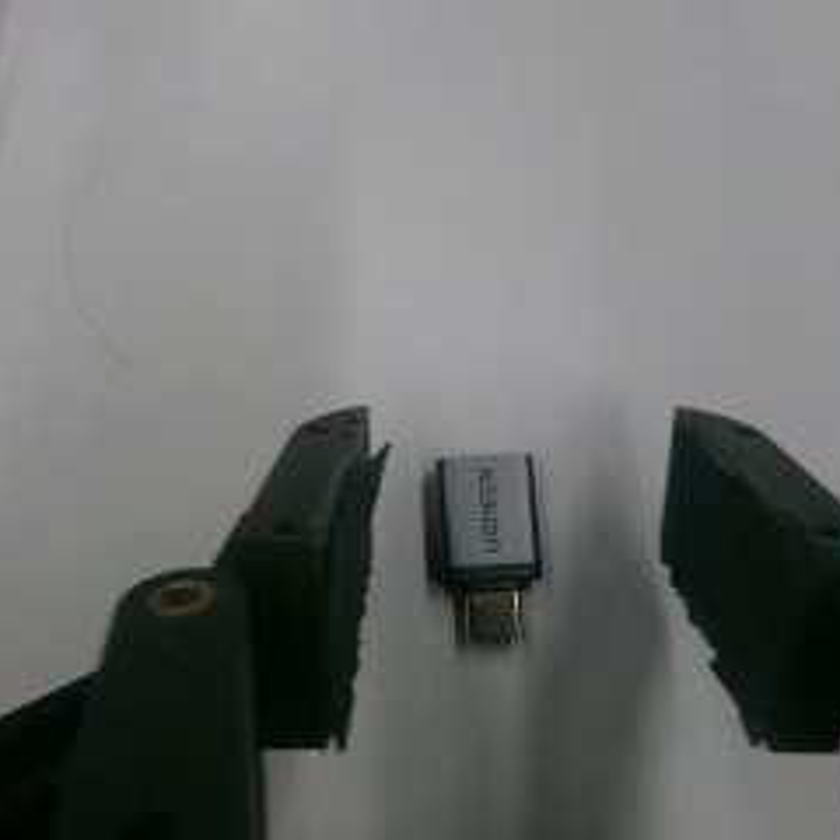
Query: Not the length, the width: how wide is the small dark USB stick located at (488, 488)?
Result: 1.4 centimetres
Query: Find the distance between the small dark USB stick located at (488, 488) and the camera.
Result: 11.2 centimetres
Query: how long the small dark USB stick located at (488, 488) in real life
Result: 2.7 centimetres
